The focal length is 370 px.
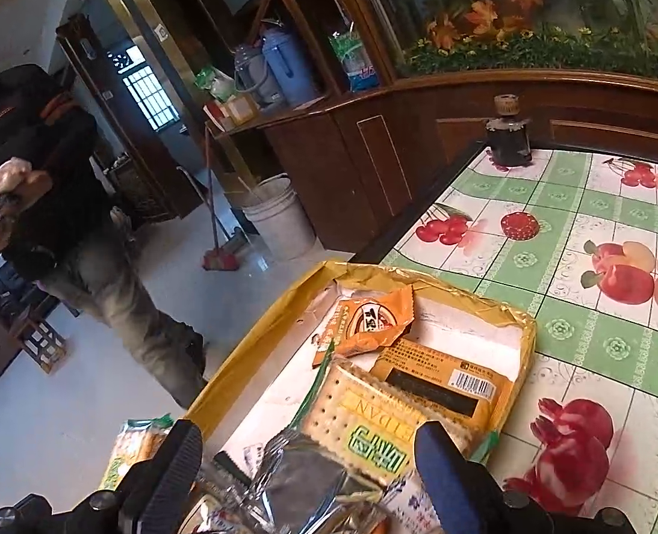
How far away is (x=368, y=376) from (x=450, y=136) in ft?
4.037

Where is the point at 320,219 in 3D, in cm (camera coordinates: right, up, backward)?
(-3.9, 23.3, -179.3)

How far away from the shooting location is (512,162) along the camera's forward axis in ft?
1.454

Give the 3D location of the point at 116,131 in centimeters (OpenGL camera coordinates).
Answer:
(-200.7, 140.7, -302.0)

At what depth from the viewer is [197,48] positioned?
1664 millimetres

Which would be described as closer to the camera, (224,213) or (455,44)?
(455,44)

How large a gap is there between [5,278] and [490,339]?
190.48 inches

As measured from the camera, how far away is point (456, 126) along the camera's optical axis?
1179mm

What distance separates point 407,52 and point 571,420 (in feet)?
4.350

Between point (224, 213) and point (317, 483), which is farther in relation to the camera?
point (224, 213)

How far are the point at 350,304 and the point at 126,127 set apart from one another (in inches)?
142.23

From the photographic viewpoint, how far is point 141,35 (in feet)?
5.449

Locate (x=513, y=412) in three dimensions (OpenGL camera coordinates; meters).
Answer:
(0.122, -0.090, -0.207)

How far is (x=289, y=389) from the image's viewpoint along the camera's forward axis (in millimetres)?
281

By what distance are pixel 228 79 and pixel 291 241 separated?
927 millimetres

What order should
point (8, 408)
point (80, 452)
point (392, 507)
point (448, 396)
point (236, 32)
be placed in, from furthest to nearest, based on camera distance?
point (8, 408) → point (236, 32) → point (80, 452) → point (448, 396) → point (392, 507)

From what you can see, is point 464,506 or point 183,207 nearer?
point 464,506

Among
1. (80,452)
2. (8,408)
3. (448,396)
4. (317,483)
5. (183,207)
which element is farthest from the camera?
(183,207)

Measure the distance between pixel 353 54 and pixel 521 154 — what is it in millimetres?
1045

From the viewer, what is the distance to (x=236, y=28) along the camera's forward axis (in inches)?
69.45

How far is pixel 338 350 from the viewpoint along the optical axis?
10.61 inches

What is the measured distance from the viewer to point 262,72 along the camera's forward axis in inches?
56.22

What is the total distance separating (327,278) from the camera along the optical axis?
12.48 inches
